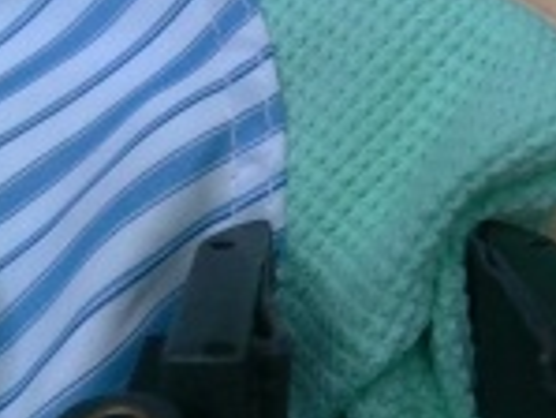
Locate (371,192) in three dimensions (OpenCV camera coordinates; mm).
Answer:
(11, -2, 94)

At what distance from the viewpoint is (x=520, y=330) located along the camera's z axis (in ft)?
0.245

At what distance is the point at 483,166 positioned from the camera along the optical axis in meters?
0.089

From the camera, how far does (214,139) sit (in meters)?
0.099

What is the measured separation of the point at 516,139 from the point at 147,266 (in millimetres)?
43

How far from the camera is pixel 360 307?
0.088 metres

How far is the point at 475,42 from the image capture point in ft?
0.320

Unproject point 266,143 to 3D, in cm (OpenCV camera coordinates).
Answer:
(-0.1, -0.8, 9.9)

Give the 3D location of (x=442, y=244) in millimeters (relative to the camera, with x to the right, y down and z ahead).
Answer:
(18, 4, 89)

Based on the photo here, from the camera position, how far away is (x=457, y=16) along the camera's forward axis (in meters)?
0.099

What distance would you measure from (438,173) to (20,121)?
0.051 m

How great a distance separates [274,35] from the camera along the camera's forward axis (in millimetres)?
107

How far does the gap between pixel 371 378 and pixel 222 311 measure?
0.80 inches

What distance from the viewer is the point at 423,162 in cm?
9.3

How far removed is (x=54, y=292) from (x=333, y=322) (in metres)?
0.031

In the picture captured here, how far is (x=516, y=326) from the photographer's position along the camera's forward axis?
0.075 meters

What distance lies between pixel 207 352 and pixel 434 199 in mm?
33

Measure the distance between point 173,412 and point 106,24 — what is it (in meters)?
0.060
